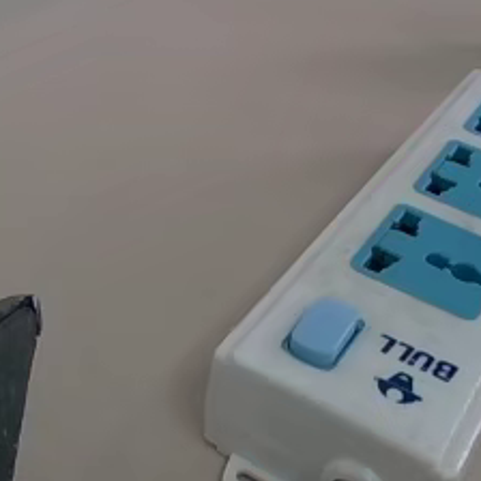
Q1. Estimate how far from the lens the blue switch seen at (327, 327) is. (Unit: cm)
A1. 17.8

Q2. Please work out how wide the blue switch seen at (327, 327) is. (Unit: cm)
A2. 1.2

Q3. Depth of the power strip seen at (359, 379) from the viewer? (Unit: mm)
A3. 172

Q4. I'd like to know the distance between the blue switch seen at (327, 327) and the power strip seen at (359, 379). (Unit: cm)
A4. 1.3

